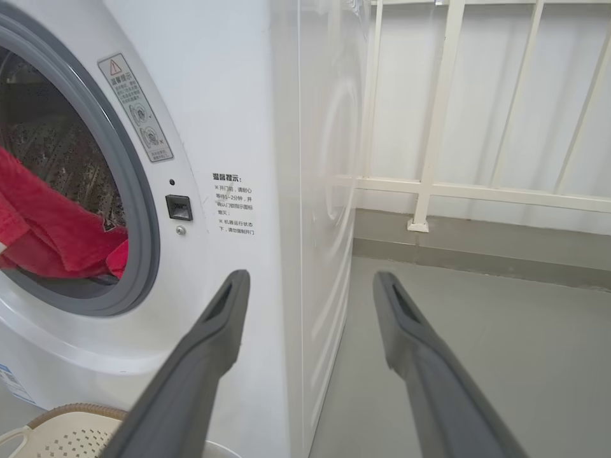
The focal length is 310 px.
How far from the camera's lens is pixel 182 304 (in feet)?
1.081

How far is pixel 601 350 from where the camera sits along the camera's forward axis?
73.6 cm

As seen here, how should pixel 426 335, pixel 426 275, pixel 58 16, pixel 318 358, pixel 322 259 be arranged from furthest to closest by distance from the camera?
pixel 426 275, pixel 318 358, pixel 322 259, pixel 58 16, pixel 426 335

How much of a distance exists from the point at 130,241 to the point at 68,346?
0.266 m

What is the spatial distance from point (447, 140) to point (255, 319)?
1.127 meters

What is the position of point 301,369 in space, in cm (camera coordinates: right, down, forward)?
(-0.5, 16.8, 35.9)

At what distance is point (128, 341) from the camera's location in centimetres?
39.1

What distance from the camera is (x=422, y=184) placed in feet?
3.809

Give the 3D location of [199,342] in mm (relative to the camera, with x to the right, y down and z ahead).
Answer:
(-27, 28, 75)

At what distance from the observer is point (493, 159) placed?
1143 millimetres

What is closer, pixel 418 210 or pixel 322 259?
pixel 322 259

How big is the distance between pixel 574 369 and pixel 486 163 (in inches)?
28.74

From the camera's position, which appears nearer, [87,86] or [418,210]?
[87,86]

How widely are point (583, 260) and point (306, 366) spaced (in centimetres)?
109.1

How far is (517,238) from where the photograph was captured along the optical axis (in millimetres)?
1125

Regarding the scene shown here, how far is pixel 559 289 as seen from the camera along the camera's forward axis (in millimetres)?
967

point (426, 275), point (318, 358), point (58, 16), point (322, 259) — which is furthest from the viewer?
point (426, 275)

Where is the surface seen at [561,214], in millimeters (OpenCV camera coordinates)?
(965, -54, 1171)

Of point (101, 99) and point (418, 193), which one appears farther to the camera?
point (418, 193)

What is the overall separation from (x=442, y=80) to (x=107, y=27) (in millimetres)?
1010

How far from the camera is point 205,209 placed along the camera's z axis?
0.809 ft

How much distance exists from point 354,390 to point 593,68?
1.199 m

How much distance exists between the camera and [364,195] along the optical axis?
132.8 cm
